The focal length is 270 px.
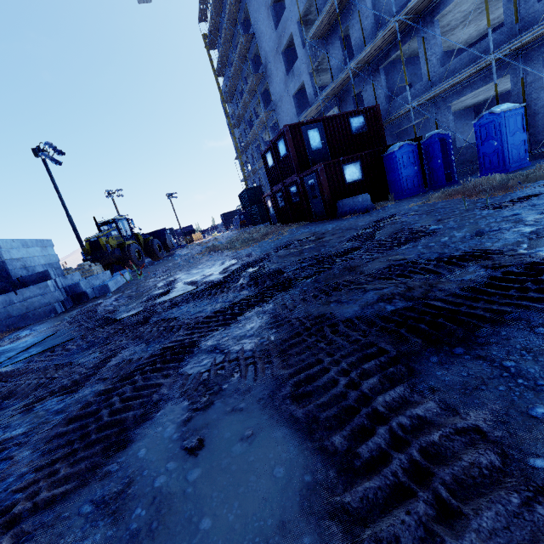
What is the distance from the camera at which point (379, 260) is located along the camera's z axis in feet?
14.1

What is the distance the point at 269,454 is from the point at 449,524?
2.72 ft

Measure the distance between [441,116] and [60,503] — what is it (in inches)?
757

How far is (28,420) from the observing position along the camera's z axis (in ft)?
8.04

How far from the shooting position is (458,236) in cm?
425

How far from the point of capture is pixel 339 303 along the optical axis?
3104 millimetres

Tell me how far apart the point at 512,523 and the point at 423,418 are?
1.50 feet

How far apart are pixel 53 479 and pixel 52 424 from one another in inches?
34.4

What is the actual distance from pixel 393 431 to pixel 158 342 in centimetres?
354

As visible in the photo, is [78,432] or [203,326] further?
[203,326]

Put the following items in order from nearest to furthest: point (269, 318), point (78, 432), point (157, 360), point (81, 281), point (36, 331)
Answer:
point (78, 432) < point (157, 360) < point (269, 318) < point (36, 331) < point (81, 281)

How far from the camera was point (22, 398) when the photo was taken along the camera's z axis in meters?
3.13

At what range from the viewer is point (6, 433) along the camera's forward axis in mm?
2326

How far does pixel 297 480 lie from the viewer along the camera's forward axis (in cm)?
128

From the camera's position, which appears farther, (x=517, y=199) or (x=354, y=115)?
(x=354, y=115)

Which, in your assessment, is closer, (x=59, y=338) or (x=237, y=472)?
(x=237, y=472)

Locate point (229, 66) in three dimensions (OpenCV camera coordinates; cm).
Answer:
(-637, -3106, 4116)

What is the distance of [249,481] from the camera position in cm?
134

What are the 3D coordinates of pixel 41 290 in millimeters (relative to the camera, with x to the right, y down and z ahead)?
(-7483, 593, 8820)

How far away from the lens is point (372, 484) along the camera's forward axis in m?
1.04

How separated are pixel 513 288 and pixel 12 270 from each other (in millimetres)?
13619

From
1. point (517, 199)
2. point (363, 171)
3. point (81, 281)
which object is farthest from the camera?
point (363, 171)

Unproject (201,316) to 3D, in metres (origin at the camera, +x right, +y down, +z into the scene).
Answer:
(-1.15, 0.72, 4.41)
